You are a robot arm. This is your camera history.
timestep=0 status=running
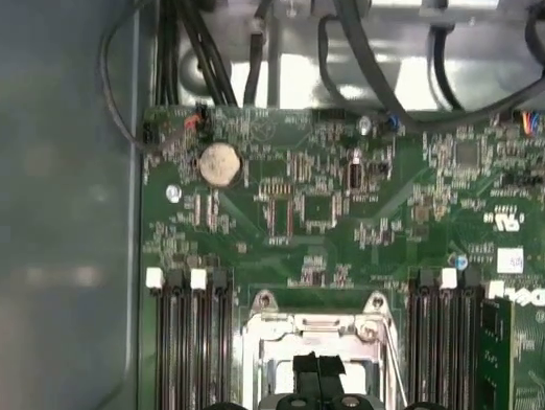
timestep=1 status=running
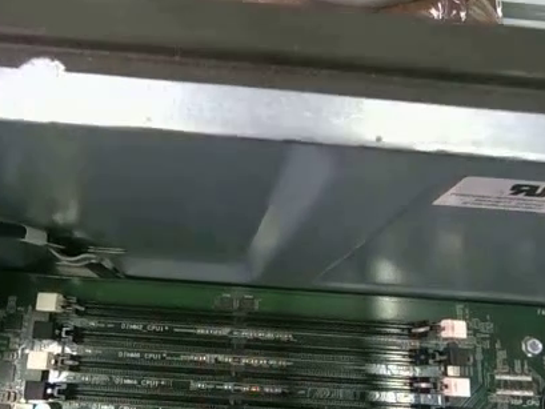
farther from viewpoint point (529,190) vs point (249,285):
Point (249,285)
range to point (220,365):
199 mm
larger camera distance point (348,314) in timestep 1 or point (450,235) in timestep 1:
Point (348,314) in timestep 1
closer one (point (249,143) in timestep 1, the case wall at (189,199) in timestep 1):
Point (249,143) in timestep 1
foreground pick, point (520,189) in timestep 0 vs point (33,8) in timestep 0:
Point (33,8) in timestep 0
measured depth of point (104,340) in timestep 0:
181 mm
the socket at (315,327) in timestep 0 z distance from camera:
201 mm
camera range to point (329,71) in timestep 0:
225 mm
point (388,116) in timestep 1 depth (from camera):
69 mm
